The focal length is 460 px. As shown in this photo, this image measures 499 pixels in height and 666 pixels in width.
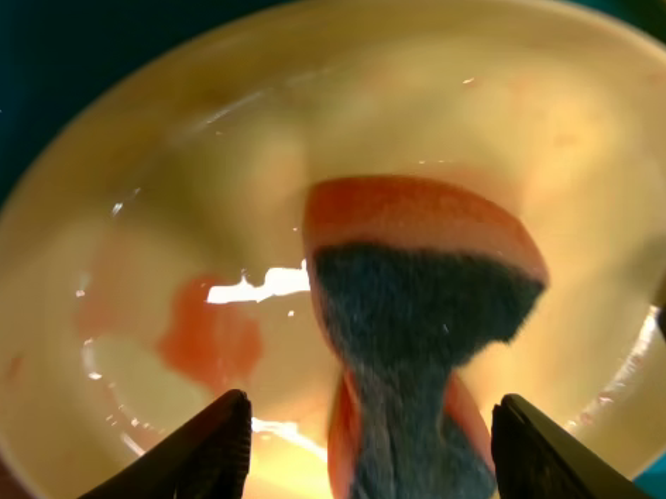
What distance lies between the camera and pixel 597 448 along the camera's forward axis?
14.8 cm

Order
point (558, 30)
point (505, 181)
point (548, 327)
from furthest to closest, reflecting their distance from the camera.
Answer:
1. point (548, 327)
2. point (505, 181)
3. point (558, 30)

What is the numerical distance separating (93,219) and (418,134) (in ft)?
0.225

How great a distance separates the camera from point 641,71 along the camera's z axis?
0.084m

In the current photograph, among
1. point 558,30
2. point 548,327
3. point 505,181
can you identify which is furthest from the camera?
point 548,327

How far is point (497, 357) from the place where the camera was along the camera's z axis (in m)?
0.131

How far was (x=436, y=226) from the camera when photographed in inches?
3.50

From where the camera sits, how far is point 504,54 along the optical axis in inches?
3.24

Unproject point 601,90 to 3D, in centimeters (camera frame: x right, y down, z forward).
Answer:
(5.4, -3.2, 8.8)

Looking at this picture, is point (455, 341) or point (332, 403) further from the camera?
point (332, 403)

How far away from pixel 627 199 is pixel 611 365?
63mm

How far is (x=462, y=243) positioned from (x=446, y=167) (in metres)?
0.021

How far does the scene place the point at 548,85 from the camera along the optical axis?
0.285 feet

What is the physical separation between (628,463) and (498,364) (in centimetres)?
6.1

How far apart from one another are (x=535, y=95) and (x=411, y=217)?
0.116 ft

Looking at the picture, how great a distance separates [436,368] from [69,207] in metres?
0.081

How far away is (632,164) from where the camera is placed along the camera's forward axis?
0.327 ft

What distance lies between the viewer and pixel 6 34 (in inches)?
3.34

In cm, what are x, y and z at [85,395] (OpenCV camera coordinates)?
(-6.3, 3.7, 12.2)

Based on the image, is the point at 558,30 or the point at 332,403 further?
the point at 332,403

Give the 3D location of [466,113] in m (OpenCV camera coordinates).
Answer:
(0.027, -0.028, 0.091)

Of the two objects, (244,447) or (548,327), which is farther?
(548,327)

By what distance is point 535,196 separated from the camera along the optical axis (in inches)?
4.07
